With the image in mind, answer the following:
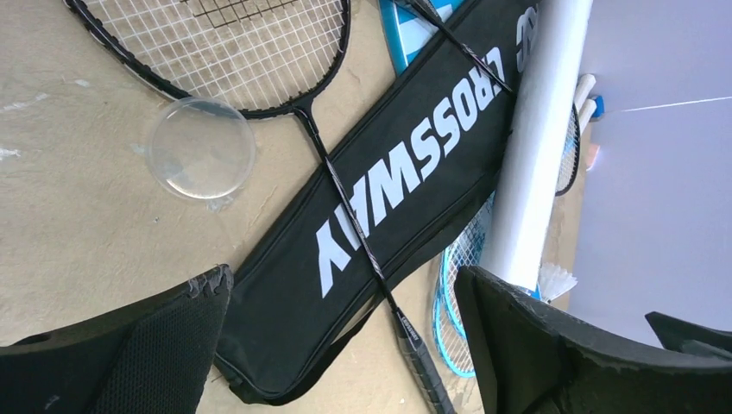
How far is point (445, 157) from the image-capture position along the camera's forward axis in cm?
39.9

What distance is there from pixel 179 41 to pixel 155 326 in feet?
0.630

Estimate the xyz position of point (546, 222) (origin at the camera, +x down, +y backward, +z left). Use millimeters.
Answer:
(15, -442, -210)

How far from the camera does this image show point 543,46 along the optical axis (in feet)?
1.490

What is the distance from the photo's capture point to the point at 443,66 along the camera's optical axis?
0.390m

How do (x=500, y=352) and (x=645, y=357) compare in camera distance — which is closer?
(x=645, y=357)

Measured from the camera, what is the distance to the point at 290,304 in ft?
0.912

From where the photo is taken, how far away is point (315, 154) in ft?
0.981

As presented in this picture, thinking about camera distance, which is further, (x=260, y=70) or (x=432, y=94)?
(x=432, y=94)

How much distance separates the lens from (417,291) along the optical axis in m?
0.406

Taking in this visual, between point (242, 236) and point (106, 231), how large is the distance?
3.14 inches

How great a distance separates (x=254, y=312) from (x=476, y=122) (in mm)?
327

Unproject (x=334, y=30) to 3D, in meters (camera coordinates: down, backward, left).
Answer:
(-0.146, -0.300, 0.030)

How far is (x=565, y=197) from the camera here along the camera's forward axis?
0.737m

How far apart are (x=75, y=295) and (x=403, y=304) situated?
27.7cm

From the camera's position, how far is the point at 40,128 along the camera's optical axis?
18.1 cm

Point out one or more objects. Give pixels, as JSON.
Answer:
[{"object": "clear lid", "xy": [201, 148]}]

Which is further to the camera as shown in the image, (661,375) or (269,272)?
(269,272)
